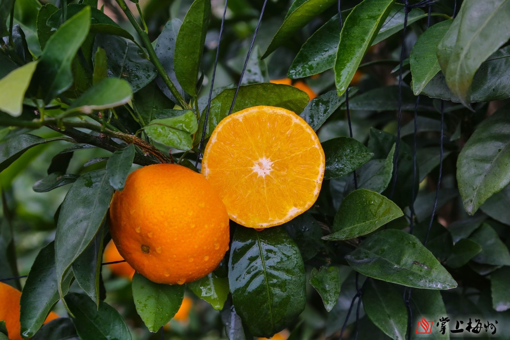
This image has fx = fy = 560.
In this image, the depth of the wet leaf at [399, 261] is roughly 34.8 centimetres.
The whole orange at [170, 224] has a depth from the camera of 31.0 centimetres.
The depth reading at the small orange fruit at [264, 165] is 34.0 centimetres.
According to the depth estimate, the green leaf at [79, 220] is 31.5 centimetres from the camera.
